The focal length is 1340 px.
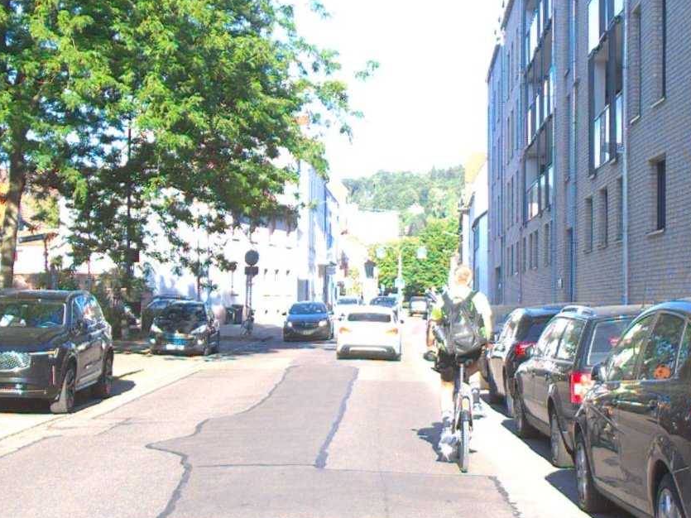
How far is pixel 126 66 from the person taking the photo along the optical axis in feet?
101

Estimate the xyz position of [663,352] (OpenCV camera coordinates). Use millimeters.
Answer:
(2013, 566, 8473)

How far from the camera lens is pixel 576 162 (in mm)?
35195

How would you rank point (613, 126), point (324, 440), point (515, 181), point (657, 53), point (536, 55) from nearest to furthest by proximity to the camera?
point (324, 440)
point (657, 53)
point (613, 126)
point (536, 55)
point (515, 181)

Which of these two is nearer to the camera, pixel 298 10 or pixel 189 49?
pixel 189 49

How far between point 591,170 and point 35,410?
16.3 metres

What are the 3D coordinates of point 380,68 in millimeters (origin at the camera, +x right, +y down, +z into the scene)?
(833, -4353, 32150)

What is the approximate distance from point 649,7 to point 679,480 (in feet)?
59.4

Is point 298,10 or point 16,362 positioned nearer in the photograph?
point 16,362

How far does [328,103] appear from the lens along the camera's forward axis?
110 feet

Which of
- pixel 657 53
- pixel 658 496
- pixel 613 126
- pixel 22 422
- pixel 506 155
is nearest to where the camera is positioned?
pixel 658 496

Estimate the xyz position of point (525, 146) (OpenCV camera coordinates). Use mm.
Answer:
(7240, -4324, 53954)

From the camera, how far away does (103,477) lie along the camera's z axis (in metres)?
11.9

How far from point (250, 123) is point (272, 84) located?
1.39 m

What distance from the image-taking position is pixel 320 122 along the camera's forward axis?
35.1 meters

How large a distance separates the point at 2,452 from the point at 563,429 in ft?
19.8

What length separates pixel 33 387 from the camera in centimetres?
1930

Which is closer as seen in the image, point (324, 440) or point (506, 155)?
point (324, 440)

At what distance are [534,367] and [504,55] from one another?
51805 millimetres

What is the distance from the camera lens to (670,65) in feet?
74.4

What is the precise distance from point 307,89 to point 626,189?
9.15 m

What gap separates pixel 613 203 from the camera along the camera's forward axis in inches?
1122

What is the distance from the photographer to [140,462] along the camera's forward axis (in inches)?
514
